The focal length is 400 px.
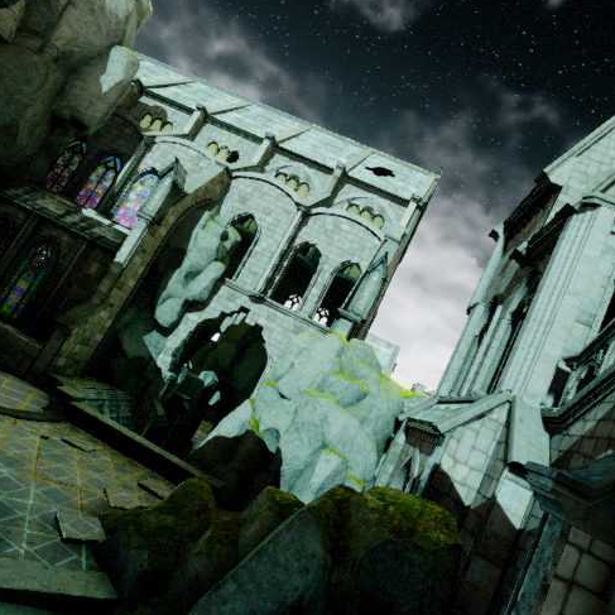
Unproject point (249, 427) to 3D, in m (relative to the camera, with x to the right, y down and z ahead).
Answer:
(-2.45, 5.10, 17.07)

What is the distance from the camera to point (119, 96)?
26495 mm

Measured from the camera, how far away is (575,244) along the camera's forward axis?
9.69 meters

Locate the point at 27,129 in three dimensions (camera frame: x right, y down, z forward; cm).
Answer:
(-1521, -964, 2272)

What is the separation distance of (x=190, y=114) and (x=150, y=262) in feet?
51.4

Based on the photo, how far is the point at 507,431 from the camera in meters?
8.62

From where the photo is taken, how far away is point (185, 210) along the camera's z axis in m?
23.7

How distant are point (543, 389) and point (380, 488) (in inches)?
168

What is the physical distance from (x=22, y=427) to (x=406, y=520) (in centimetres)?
1321

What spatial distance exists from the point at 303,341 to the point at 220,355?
20.2 meters

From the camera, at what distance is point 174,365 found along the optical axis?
25.5 m

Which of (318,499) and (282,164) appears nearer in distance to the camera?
(318,499)

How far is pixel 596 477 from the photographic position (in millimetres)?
4095

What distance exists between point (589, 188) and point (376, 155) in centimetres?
2702

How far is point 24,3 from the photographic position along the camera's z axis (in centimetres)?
2124

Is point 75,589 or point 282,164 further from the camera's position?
point 282,164

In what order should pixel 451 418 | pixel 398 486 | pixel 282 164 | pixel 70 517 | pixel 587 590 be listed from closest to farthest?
pixel 587 590 → pixel 451 418 → pixel 70 517 → pixel 398 486 → pixel 282 164

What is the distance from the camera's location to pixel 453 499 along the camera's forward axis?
28.4 ft

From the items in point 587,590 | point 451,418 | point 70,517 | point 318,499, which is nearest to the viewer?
point 587,590

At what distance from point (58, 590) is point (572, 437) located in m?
10.1

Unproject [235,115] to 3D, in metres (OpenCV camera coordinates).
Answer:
(-5.92, -15.85, 34.12)

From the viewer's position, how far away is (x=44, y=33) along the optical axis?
2282 cm

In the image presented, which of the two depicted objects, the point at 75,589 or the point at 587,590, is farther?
the point at 75,589
